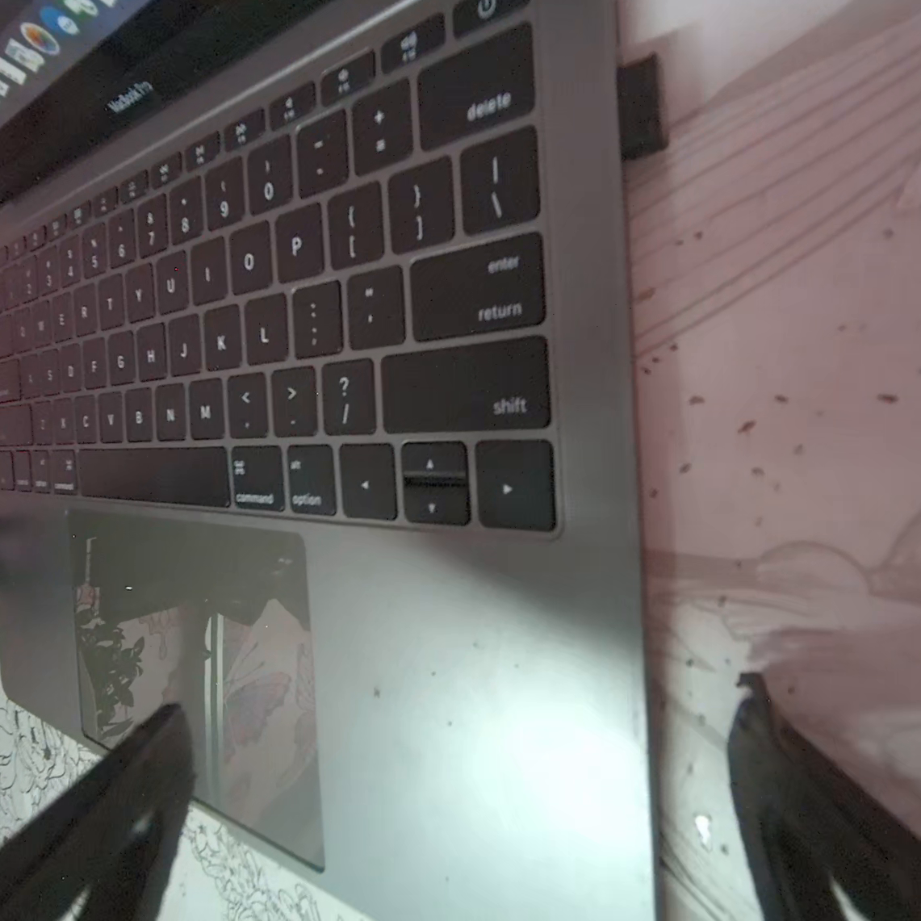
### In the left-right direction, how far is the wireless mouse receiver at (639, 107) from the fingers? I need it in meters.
Right: 0.032 meters.

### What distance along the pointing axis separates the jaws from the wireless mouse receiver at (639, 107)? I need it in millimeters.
50 millimeters.

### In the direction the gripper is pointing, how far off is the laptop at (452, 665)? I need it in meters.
0.024 meters.

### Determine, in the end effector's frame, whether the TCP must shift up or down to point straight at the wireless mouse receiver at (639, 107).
Up.

